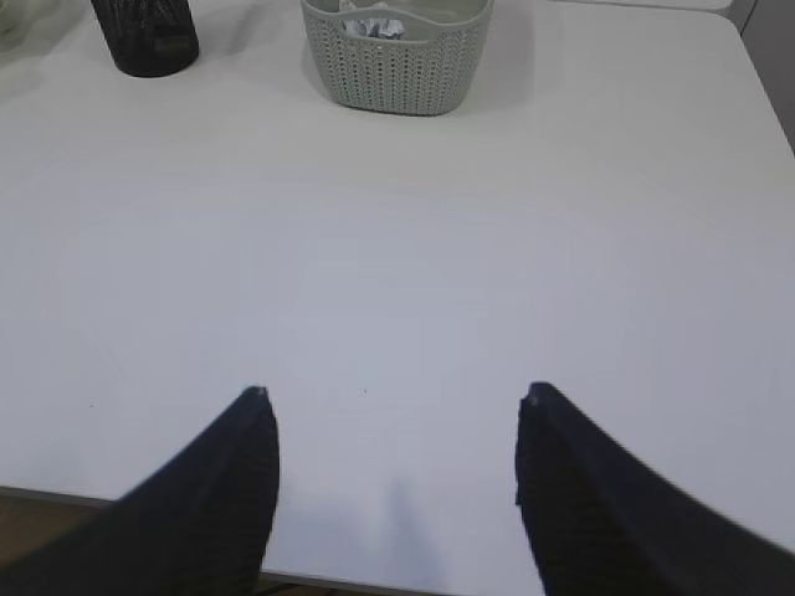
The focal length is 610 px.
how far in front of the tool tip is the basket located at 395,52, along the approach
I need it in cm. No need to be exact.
40 cm
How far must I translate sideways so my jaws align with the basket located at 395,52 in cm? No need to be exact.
right by 1 cm
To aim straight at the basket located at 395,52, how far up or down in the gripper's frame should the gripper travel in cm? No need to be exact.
up by 3 cm
